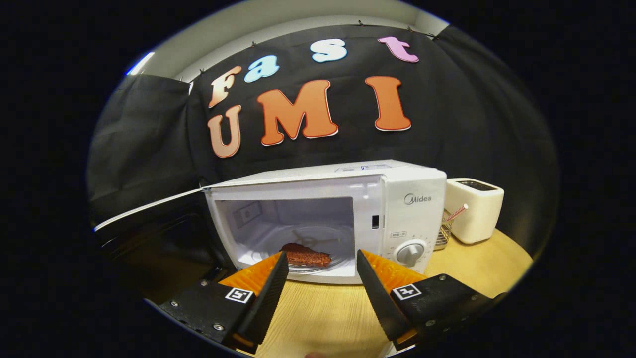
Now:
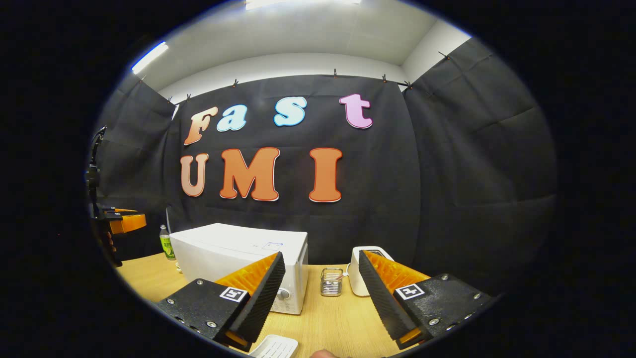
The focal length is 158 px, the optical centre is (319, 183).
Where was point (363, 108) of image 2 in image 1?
[405, 47]
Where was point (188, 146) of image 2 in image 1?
[213, 108]
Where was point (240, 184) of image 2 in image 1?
[287, 125]
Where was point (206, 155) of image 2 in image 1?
[238, 106]
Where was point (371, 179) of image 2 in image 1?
[436, 109]
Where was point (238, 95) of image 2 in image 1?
[261, 51]
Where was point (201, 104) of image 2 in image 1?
[220, 69]
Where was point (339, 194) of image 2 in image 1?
[409, 121]
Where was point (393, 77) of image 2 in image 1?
[416, 30]
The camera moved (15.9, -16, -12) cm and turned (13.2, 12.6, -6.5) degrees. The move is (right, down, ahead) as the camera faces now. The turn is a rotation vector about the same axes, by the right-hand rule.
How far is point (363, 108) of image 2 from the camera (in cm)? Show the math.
In image 1: (405, 47)
Lens distortion: too large to triangulate
Estimated depth ≈ 82.7 cm
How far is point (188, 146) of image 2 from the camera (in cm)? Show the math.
In image 1: (213, 108)
Lens distortion: too large to triangulate
Estimated depth ≈ 77.2 cm
